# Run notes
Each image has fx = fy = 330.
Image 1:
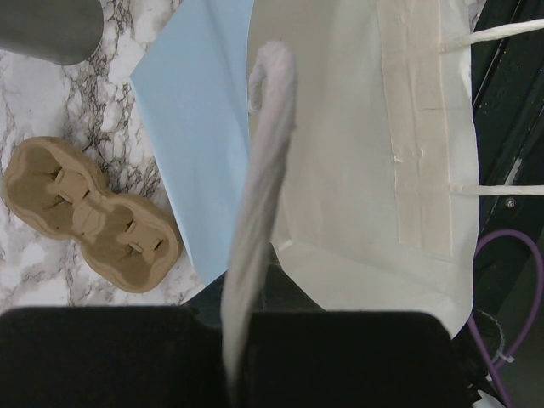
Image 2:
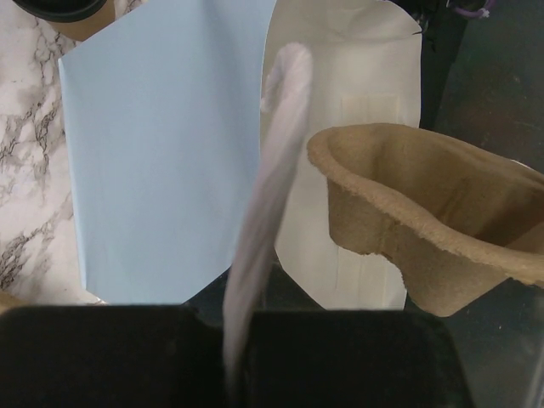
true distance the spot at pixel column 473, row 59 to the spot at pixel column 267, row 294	21.9 in
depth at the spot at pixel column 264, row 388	1.2 in
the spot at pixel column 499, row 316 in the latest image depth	21.4 in
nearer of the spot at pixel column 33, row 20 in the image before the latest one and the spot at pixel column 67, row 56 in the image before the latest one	the spot at pixel column 33, row 20 in the image before the latest one
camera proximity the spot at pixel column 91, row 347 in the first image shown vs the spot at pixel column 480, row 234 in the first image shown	the spot at pixel column 91, row 347 in the first image shown
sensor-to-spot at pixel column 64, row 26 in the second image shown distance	12.4 in
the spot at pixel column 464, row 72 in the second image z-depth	19.2 in
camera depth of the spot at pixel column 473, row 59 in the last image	19.2 in
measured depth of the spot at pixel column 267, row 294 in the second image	3.5 in
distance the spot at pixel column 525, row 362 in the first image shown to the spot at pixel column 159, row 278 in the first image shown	18.3 in
